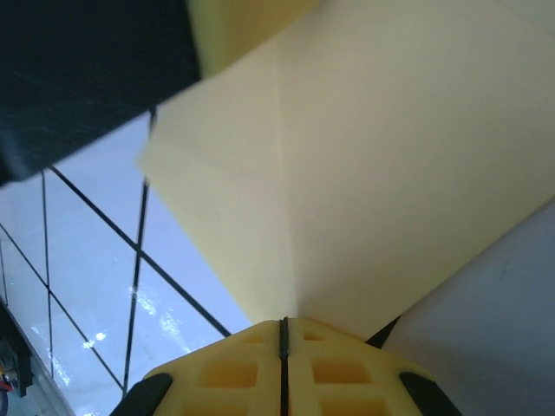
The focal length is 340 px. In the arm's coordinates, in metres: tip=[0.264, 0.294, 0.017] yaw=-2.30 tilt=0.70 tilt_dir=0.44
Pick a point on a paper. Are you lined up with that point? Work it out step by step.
Paper: pixel (390, 173)
Going straight down, the gripper lands at: (301, 325)
Offset right in the picture ~ 0.024 m
Offset up in the picture ~ 0.045 m
Picture right, in the arm's axes = (cos(yaw), sin(yaw)) = (cos(-2.30), sin(-2.30)) = (-0.666, -0.746)
Picture up, in the arm's axes = (-sin(yaw), cos(yaw)) = (0.746, -0.666)
Move = offset right * picture right + offset up * picture up = 0.024 * (-0.666, -0.746) + 0.045 * (0.746, -0.666) = (0.018, -0.048) m
Goal = tip + move = (0.264, 0.294) + (0.018, -0.048) = (0.282, 0.246) m
Distance to move = sqrt(0.018**2 + (-0.048)**2) = 0.051 m
Lined up (within 0.02 m)? 0.051 >= 0.02, so no
